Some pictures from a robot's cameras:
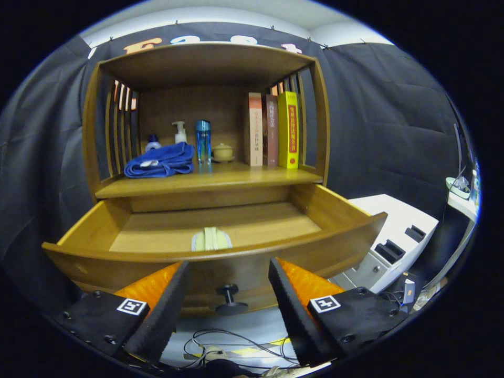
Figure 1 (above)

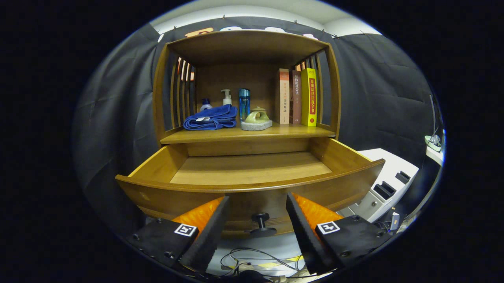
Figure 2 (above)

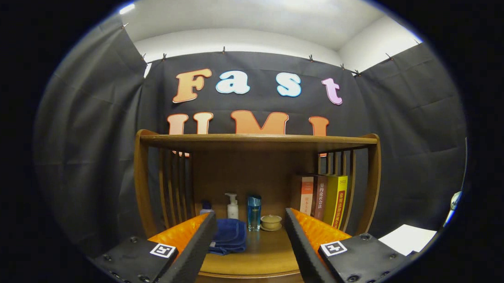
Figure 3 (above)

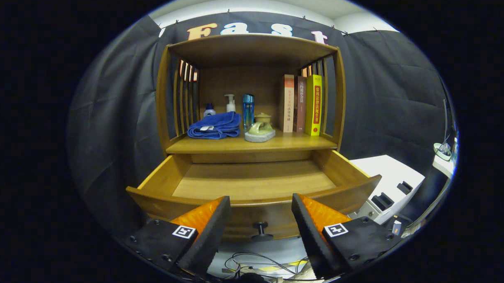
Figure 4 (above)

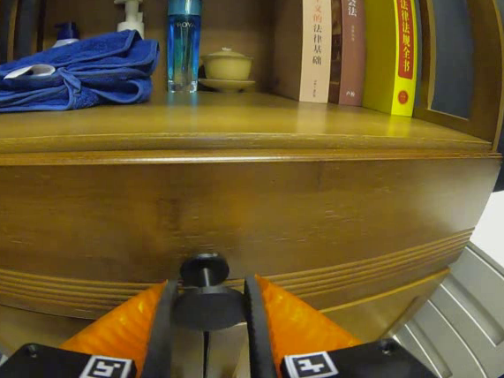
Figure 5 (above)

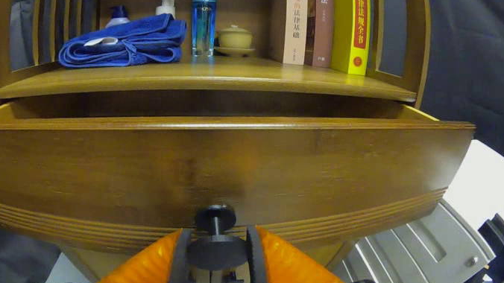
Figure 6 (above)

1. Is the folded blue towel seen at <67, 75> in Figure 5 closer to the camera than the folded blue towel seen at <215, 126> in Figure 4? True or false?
True
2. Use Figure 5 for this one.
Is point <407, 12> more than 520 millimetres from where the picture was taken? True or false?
False
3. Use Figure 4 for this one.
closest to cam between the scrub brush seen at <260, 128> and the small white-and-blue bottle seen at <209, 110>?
The scrub brush
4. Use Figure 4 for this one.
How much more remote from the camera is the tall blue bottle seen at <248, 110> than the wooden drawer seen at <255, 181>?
225 millimetres
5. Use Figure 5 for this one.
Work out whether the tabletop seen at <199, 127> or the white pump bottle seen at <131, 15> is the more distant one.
The white pump bottle
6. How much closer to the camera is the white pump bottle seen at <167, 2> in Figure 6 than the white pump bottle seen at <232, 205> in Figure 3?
116 millimetres
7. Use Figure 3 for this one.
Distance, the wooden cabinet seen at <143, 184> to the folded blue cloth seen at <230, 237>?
324 millimetres
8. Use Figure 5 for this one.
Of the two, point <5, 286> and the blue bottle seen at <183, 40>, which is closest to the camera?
Point <5, 286>
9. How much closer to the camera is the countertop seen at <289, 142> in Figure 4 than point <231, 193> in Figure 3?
161 millimetres
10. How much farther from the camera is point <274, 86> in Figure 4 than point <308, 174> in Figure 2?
306 millimetres
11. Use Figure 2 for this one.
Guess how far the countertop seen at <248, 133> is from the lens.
363 millimetres
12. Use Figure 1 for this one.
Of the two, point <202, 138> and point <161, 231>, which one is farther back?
Point <202, 138>
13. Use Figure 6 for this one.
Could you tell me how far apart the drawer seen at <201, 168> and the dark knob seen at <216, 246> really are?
55 millimetres
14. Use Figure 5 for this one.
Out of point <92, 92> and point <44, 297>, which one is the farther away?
Point <92, 92>
